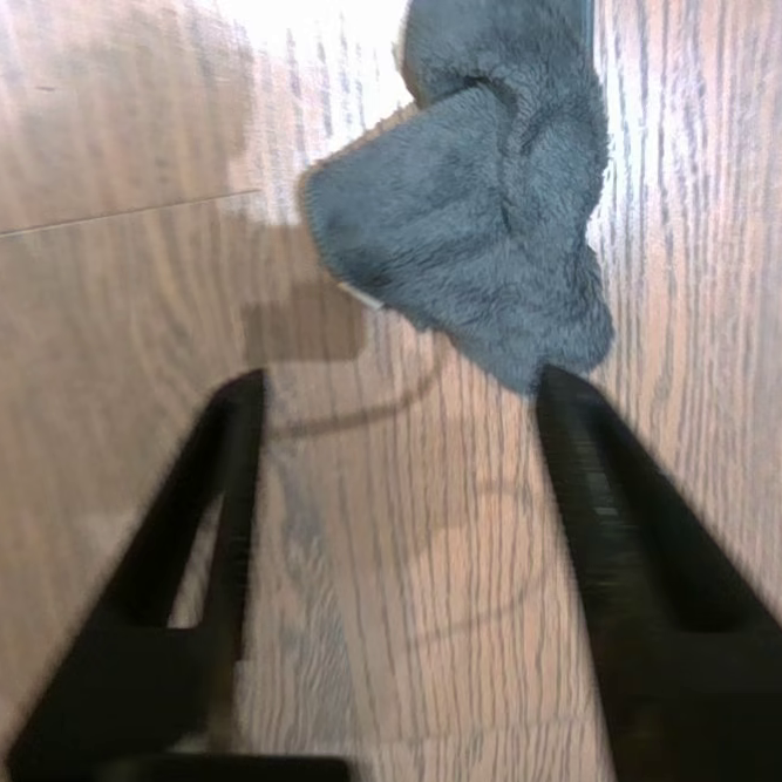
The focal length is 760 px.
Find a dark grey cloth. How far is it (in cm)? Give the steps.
Position in the image: (449, 209)
Opposite edges: (305, 201), (599, 192)
Apparent size = √((599 − 305)² + (201 − 192)²) = 294 px
Actual size ≈ 10.7 cm
Distance = focal length × actual size ÷ apparent size = 760 × 10.7 ÷ 294 = 27.7 cm
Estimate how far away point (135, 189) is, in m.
0.313
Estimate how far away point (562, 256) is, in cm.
26.0
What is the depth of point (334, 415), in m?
0.348
